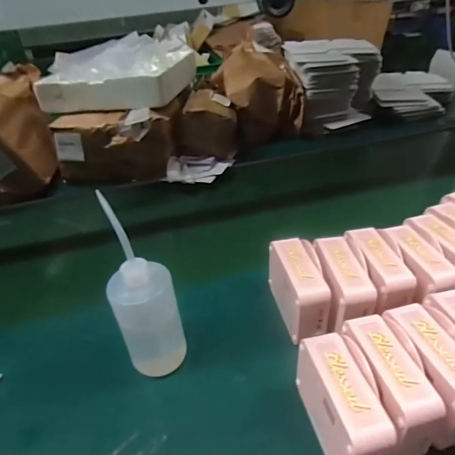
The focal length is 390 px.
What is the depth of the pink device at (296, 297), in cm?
54.8
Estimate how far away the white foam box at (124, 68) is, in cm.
105.8
